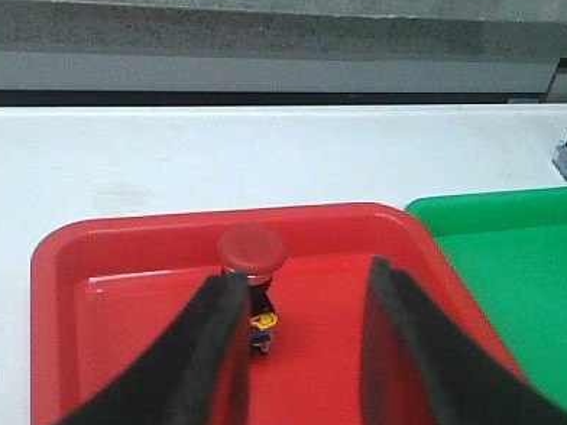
farther from lens, point 452,236 or point 323,321:
point 452,236
point 488,336 observed depth:
42.6 cm
camera range to point 408,376:
9.1 cm
